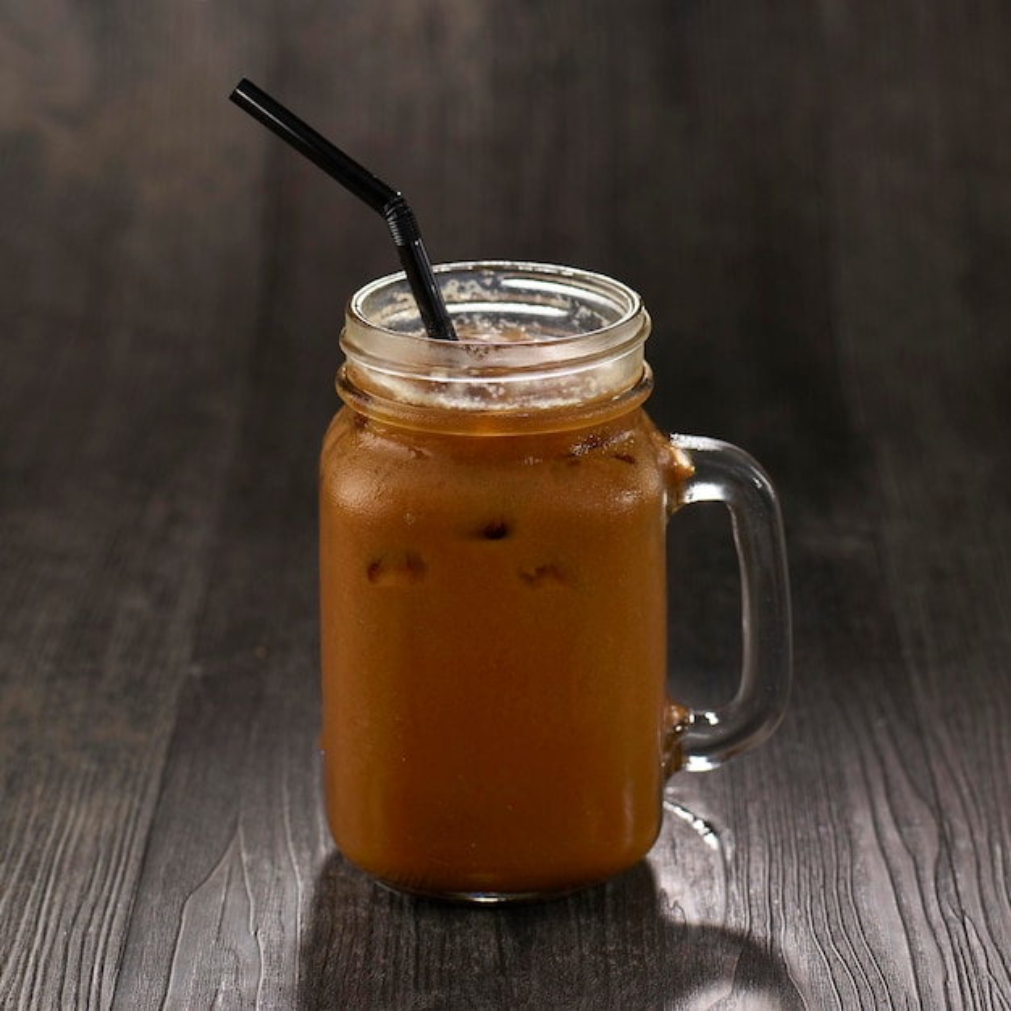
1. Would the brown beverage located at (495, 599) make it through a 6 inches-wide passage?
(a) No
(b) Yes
(b) Yes
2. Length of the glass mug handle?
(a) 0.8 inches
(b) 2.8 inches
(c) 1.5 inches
(b) 2.8 inches
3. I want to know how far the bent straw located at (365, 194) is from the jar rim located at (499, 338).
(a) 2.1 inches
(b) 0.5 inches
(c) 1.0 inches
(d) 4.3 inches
(a) 2.1 inches
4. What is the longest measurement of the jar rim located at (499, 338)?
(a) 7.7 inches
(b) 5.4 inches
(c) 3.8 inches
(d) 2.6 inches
(d) 2.6 inches
